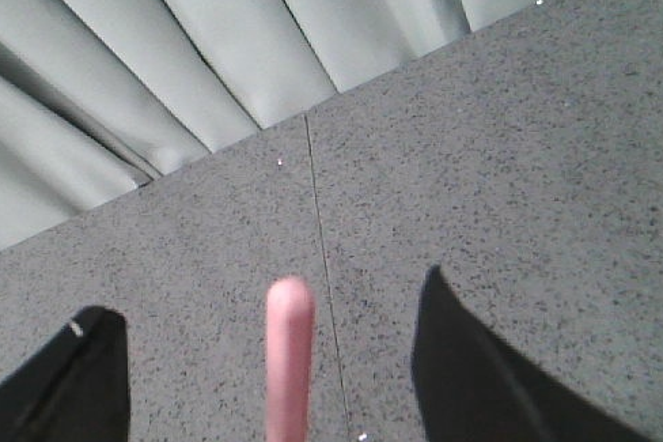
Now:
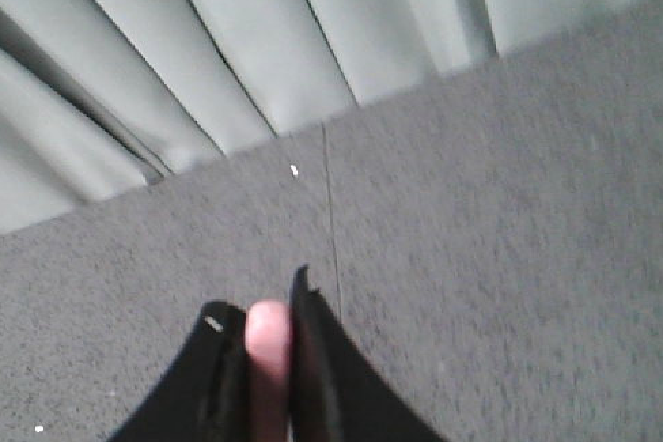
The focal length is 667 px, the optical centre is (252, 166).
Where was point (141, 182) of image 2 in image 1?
[132, 186]
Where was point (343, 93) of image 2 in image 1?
[322, 82]
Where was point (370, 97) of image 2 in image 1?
[349, 83]
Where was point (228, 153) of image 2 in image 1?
[214, 149]
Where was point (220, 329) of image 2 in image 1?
on the gripper
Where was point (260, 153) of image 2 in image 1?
[245, 146]
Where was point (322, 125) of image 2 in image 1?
[304, 114]
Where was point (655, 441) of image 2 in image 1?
[640, 376]
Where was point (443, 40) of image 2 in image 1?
[416, 22]
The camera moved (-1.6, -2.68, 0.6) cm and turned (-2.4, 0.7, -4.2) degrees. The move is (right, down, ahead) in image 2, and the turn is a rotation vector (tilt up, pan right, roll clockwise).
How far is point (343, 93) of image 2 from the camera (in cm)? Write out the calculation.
In image 1: (322, 82)
Lens distortion: small
Corrected for the turn = (322, 82) rotated by (2.4, -0.7, 4.2) degrees = (321, 59)
Disparity in y = 59 - 93 = -34 px
Pixels from centre = 59 - 166 = -107 px
Depth = (focal length * move down - pixels from centre * move ahead) / disparity = (667 * (-2.68) - (-107) * 0.6) / (-34) = (-1787.56 - (-64.2)) / (-34) = -1723.36 / (-34) = 50.7 cm
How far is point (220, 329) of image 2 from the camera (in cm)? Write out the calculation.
In image 1: it moves with the camera, so can't triangulate
Depth ≈ 9.7 cm
